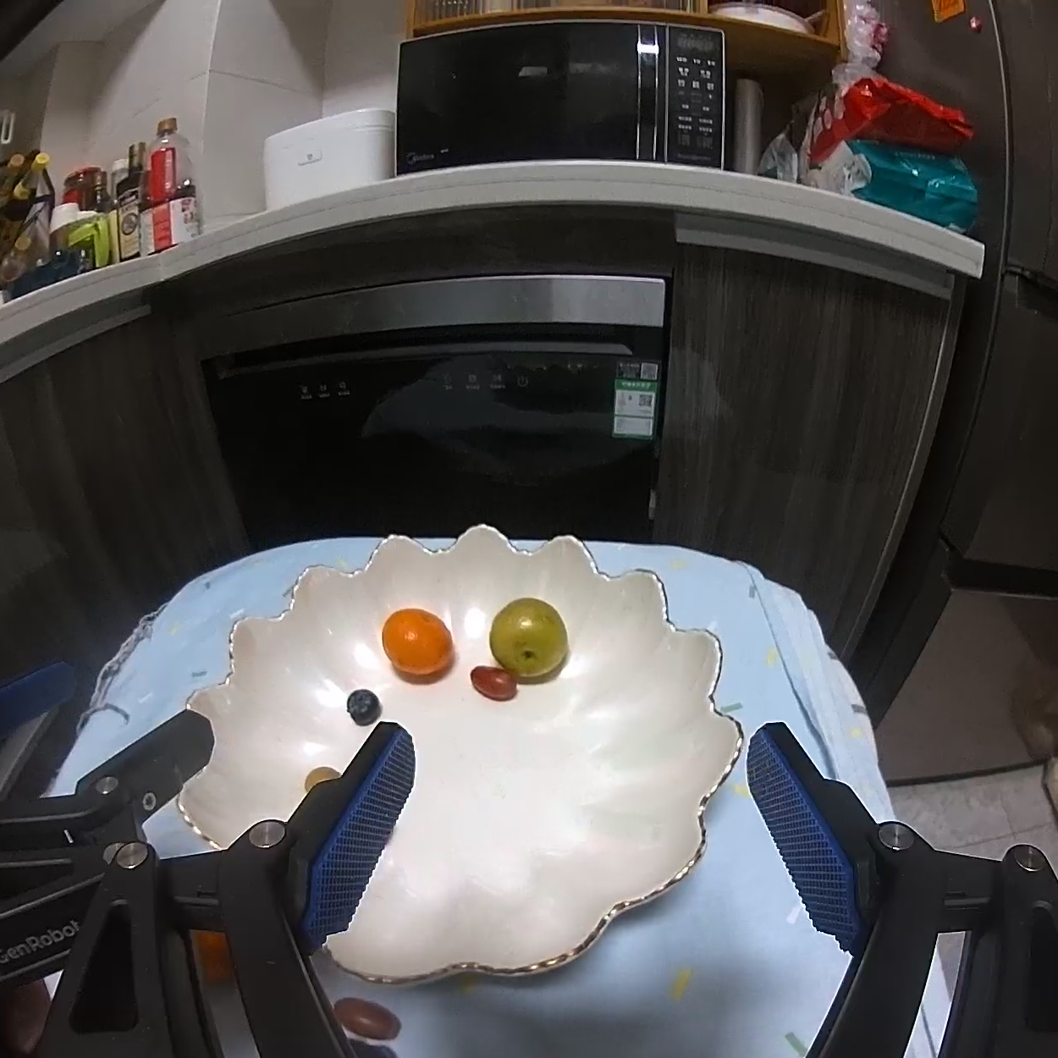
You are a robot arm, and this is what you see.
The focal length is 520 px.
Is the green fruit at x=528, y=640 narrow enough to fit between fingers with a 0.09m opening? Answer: yes
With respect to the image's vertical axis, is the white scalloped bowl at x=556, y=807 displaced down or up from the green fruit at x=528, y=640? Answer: down
